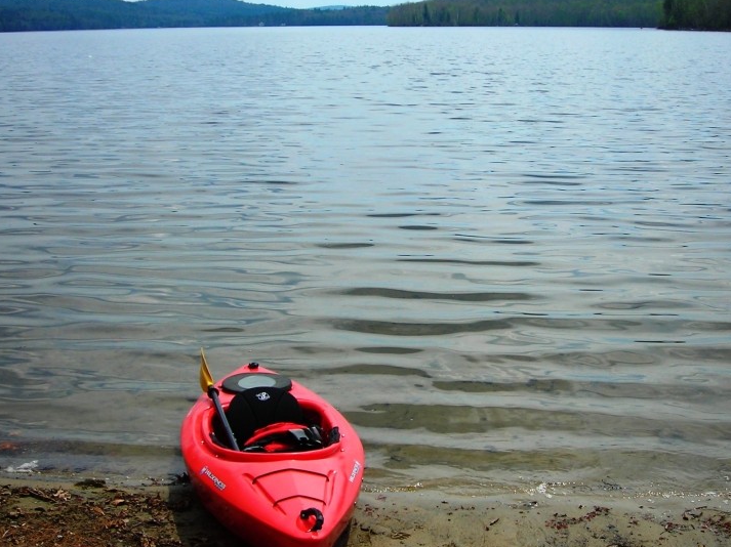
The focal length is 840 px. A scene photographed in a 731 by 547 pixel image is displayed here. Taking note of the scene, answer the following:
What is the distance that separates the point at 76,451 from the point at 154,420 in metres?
0.79

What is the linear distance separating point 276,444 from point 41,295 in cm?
600

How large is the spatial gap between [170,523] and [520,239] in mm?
8593

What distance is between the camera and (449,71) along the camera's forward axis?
5403 centimetres

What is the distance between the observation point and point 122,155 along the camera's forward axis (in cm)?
2081

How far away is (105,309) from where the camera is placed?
10459 mm

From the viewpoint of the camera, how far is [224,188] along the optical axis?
17.0 meters

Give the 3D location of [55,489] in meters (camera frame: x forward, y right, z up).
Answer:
(6.52, -2.34, -1.63)

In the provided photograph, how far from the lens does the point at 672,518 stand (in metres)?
6.10

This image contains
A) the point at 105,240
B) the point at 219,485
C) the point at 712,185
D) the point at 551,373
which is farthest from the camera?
the point at 712,185

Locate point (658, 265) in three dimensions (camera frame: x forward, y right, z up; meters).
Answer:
(11.95, 4.21, 0.11)

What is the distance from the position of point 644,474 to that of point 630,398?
139 cm

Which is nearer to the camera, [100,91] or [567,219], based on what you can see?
[567,219]

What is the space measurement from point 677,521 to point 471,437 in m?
1.91

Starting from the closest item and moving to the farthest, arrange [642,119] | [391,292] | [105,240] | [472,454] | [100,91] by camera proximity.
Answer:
[472,454] < [391,292] < [105,240] < [642,119] < [100,91]

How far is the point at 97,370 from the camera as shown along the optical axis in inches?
350

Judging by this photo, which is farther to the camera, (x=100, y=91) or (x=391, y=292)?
(x=100, y=91)

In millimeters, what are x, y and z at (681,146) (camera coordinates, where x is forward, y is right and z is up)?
(22208, 8476, 3397)

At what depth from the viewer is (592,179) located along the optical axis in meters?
18.0

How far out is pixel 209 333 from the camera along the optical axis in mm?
9756

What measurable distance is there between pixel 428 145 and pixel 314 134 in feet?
12.4

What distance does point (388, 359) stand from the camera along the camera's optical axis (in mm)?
8939

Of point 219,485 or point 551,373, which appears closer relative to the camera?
point 219,485
